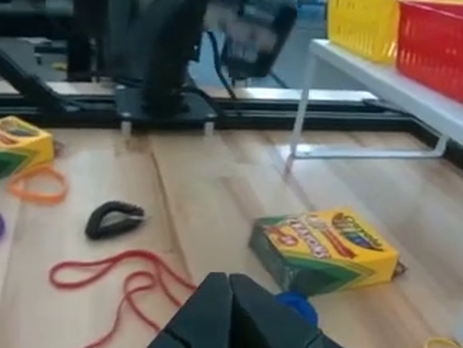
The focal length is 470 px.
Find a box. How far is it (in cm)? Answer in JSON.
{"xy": [323, 251], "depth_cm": 35.7}
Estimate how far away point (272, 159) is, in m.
0.56
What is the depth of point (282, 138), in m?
0.62
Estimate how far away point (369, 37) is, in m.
0.43
